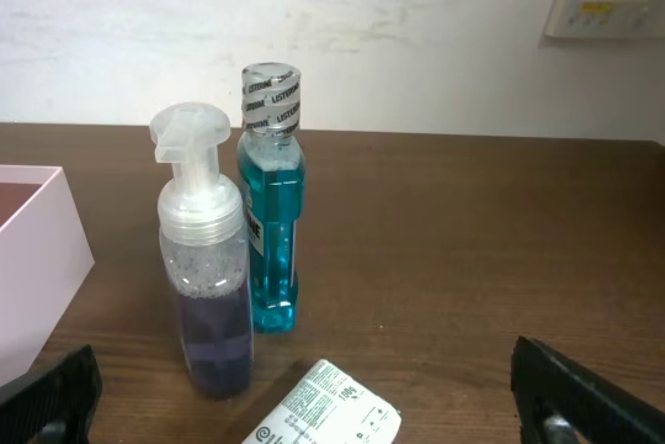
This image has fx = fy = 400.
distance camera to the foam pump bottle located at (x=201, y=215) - 18 centimetres
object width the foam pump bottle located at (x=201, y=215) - 4 centimetres
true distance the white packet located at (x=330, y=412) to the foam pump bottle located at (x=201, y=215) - 12 centimetres
